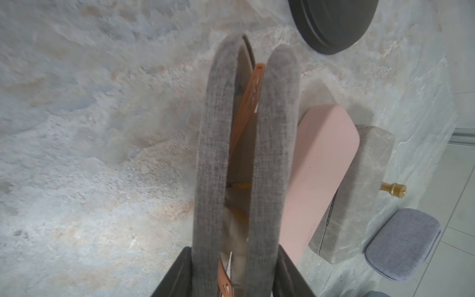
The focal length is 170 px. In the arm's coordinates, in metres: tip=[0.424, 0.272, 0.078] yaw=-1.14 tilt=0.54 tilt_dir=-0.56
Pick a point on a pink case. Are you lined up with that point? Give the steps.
Pink case: at (327, 142)
Going straight down, the gripper lands at: (201, 205)
Error right in the picture: about 0.115 m
Error up in the picture: about 0.049 m
Picture right, in the arm's axes = (cos(yaw), sin(yaw)) = (cos(-1.14), sin(-1.14)) = (0.418, -0.909)
Picture up, in the arm's axes = (-sin(yaw), cos(yaw)) = (0.909, 0.418)
Move = error right * picture right + error up * picture up = 0.115 * (0.418, -0.909) + 0.049 * (0.909, 0.418) = (0.093, -0.084) m
Target = tip + move = (0.424, 0.272) + (0.093, -0.084) = (0.517, 0.188) m
Distance to move = sqrt(0.093^2 + (-0.084)^2) = 0.125 m
Lined up (within 0.02 m)? 0.125 >= 0.02, so no
